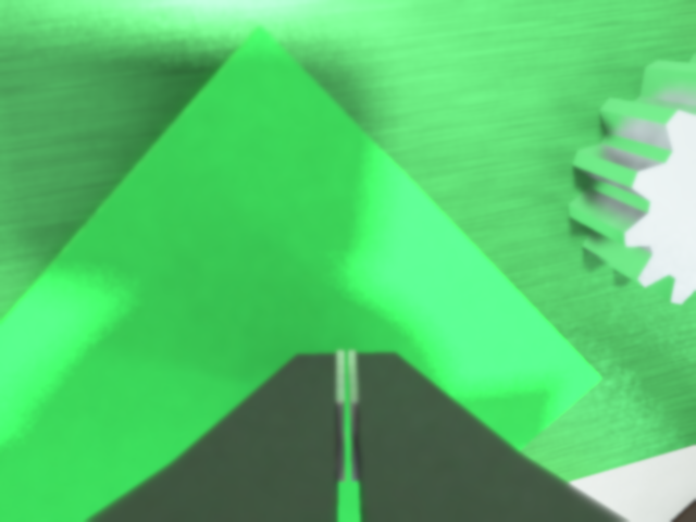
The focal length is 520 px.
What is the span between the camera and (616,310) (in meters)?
0.121

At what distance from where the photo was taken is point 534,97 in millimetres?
95

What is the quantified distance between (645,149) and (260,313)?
0.074 metres

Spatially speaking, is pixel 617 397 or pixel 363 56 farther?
pixel 617 397

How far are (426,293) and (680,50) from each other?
2.59 inches

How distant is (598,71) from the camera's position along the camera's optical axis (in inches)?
3.77

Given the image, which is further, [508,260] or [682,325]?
[682,325]

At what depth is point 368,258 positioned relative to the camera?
0.093m

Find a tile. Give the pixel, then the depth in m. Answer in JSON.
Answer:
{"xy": [248, 289], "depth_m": 0.090}

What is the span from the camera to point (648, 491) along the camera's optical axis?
15.6 centimetres

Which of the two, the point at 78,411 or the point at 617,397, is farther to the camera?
the point at 617,397

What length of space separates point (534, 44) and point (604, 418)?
97mm

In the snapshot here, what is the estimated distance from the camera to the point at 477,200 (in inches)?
3.97

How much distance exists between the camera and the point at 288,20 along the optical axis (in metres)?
0.080

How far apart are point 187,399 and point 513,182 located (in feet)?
0.243

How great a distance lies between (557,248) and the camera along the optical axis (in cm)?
11.0

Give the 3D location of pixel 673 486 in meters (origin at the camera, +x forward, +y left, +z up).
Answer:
(0.158, -0.099, -0.068)

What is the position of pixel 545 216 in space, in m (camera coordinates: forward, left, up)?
(0.106, -0.040, 0.009)
